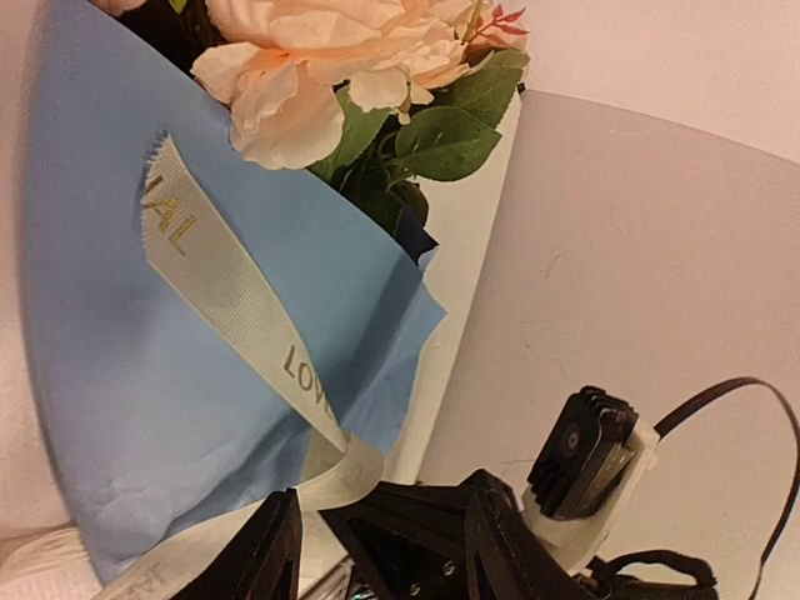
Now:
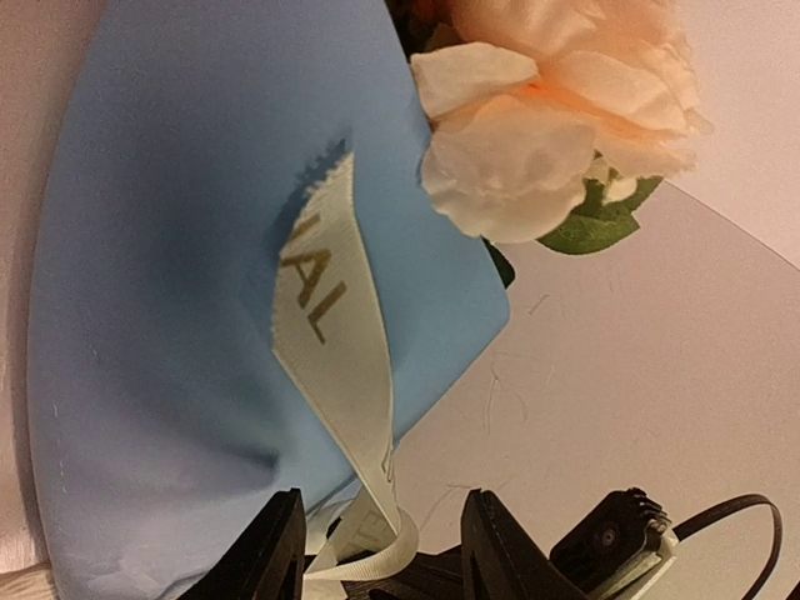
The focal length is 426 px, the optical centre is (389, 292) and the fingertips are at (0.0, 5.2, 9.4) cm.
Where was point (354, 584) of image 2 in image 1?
[329, 512]
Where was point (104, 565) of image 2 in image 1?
[103, 492]
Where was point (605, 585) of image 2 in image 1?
[578, 488]
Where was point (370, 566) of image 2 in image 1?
[324, 486]
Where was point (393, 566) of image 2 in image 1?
[355, 490]
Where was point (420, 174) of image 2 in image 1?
[230, 141]
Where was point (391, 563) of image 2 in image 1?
[351, 485]
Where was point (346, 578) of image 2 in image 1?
[315, 506]
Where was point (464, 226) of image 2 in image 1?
[267, 164]
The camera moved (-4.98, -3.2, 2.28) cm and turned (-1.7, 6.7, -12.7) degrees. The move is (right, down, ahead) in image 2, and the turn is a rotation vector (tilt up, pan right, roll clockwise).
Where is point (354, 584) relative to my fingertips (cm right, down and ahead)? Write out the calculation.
In image 1: (329, 512)
Lens distortion: large, but it mostly cancels out here
With the camera's turn undone = (329, 512) rotated by (1.7, -6.7, 12.7) degrees = (232, 478)
Disparity in x = 232 - 354 = -122 px
Pixels from centre = 232 - 389 = -157 px
Depth = (focal length * move right - pixels from centre * move ahead) / disparity = (426 * (-4.98) - (-157) * 2.28) / (-122) = (-2121.48 - (-357.96)) / (-122) = -1763.52 / (-122) = 14.5 cm
Right of the camera ≈ -1.4 cm
Down from the camera ≈ 11.9 cm
From the fingertips = (right, down, depth) - fingertips = (-1.4, 11.9, 14.5) - (0.0, 5.2, 9.4) = (-1.4, 6.7, 5.1) cm
Between the fingers? no
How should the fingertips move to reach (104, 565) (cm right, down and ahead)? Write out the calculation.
In image 1: (103, 492)
Lens distortion: too large to triangulate
Depth ≈ 8.8 cm
Right of the camera ≈ -8.4 cm
Down from the camera ≈ 8.1 cm
From the fingertips = (right, down, depth) - fingertips = (-8.4, 8.1, 8.8) - (0.0, 5.2, 9.4) = (-8.4, 2.9, -0.6) cm
Between the fingers? no
